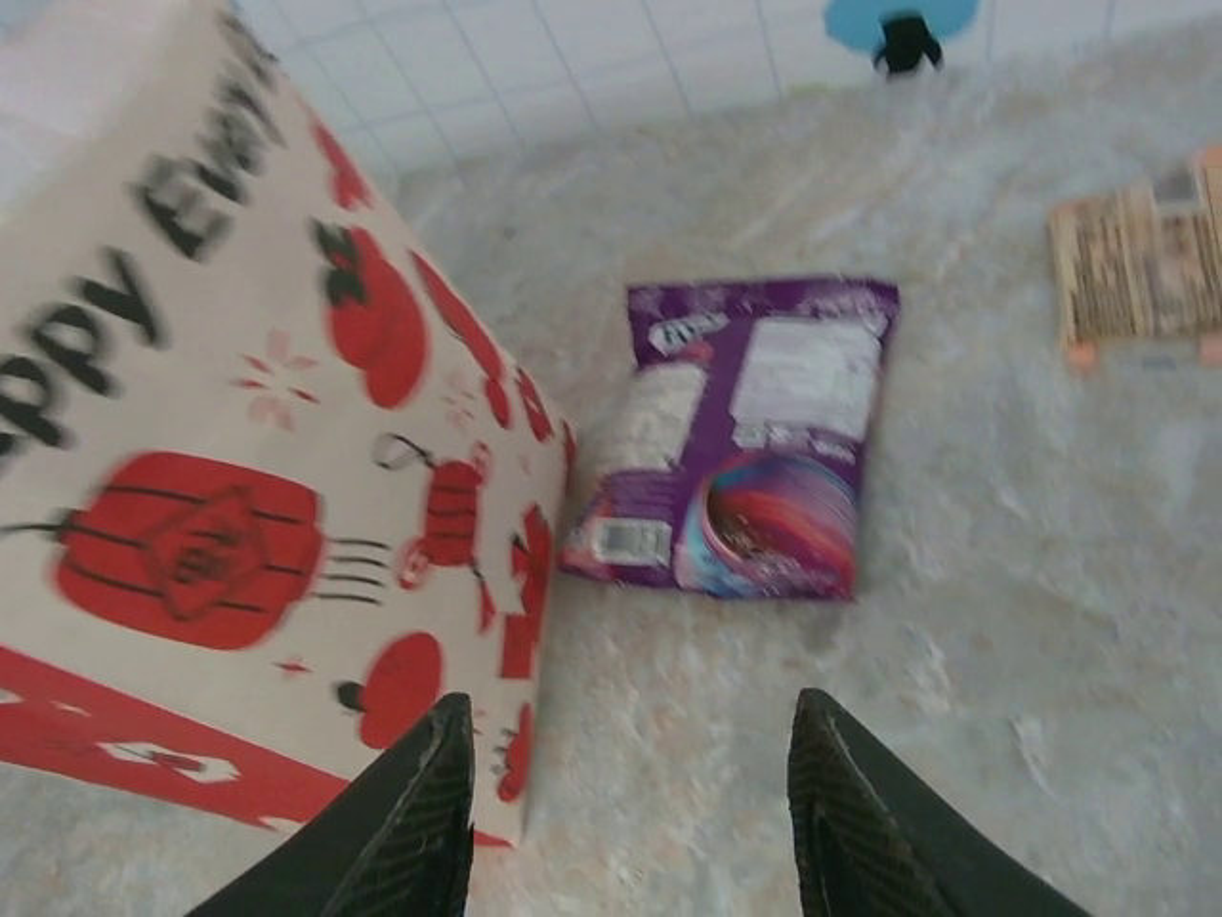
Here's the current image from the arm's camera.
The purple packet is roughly 0.11m across.
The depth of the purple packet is 0.32m.
